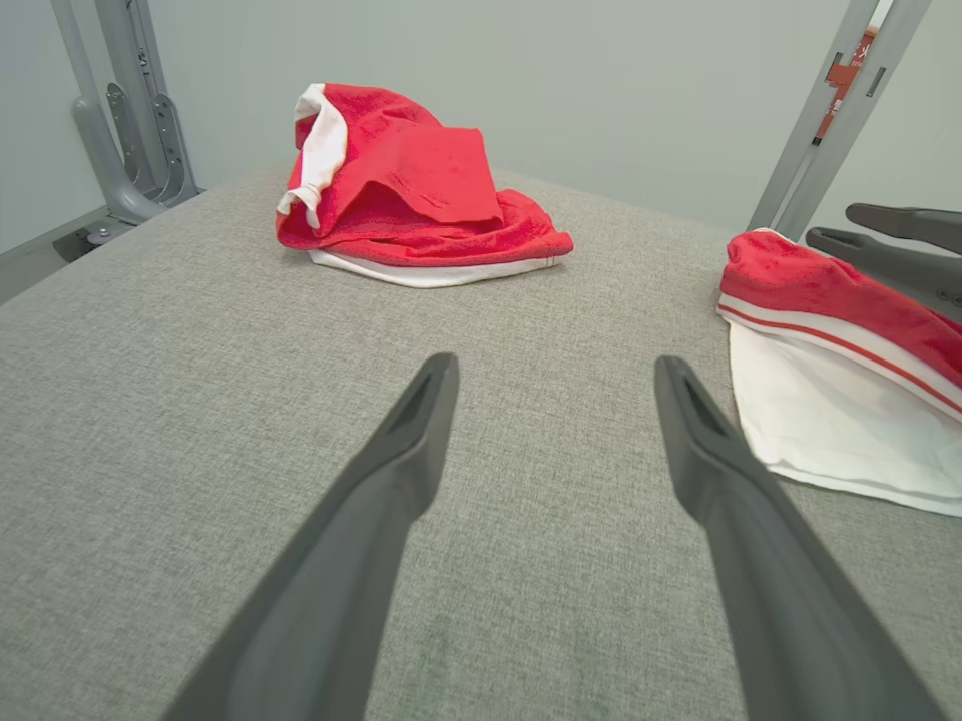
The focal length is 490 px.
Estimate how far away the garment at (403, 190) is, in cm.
30.4
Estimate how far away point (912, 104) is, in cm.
59.4
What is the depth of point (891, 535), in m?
0.207
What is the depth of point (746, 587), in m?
0.065
